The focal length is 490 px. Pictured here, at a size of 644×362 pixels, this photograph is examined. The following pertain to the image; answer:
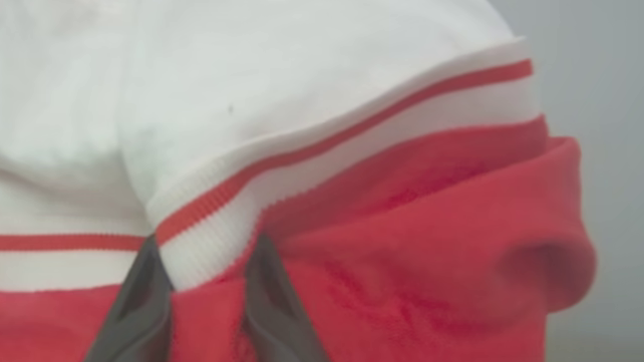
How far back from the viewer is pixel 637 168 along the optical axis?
1.764ft

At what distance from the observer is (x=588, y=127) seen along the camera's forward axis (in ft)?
1.719

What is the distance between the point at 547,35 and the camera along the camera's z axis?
0.494 meters

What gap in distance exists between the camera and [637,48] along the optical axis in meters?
0.496

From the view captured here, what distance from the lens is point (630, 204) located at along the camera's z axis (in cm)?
55.1

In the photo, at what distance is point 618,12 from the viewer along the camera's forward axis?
19.10 inches

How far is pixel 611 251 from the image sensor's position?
57.2cm
